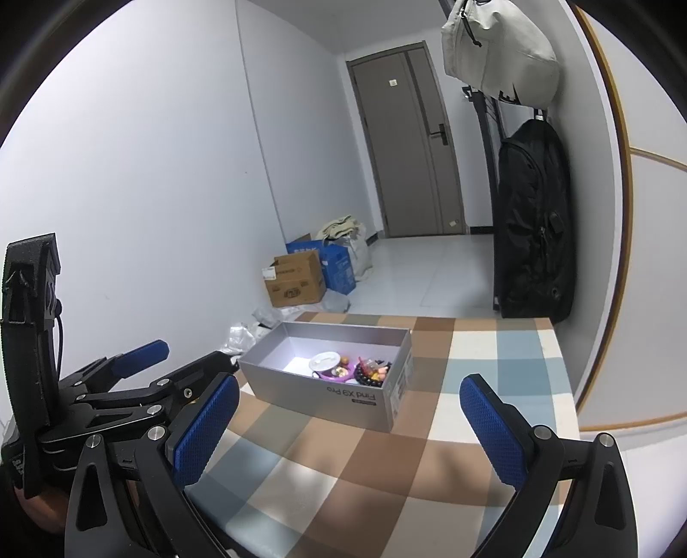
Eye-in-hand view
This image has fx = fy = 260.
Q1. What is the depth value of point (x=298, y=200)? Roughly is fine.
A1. 62 inches

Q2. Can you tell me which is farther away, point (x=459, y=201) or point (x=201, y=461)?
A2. Point (x=459, y=201)

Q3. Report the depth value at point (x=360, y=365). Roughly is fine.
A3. 12 inches

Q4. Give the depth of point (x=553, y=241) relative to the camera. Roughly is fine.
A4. 15 inches

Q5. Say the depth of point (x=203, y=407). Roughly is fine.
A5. 3 inches

